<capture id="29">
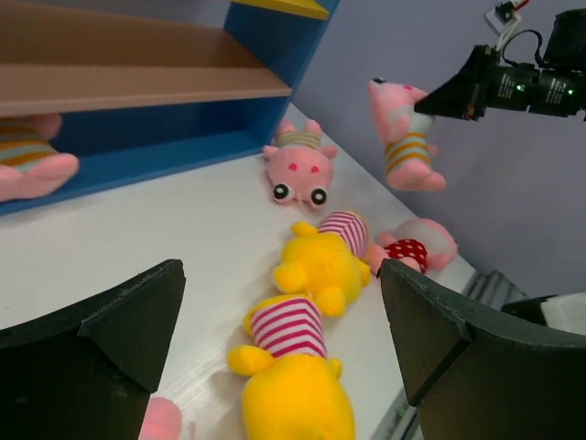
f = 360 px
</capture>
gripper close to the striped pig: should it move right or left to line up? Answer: right
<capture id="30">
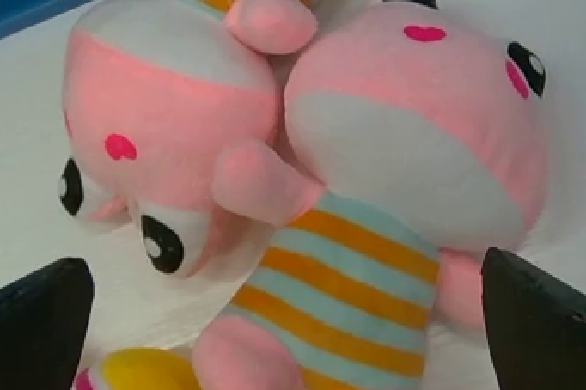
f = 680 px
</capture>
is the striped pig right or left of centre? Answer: left
